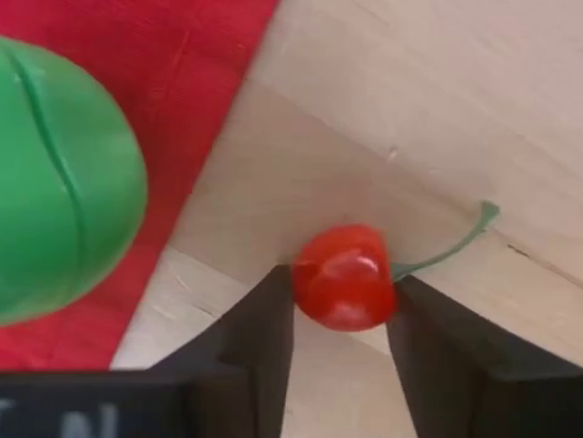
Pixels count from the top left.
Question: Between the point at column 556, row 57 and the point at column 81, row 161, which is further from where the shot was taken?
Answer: the point at column 556, row 57

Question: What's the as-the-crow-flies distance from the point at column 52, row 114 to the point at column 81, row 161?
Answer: It's about 0.8 centimetres.

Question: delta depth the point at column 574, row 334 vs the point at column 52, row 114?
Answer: Something like 5.6 centimetres.

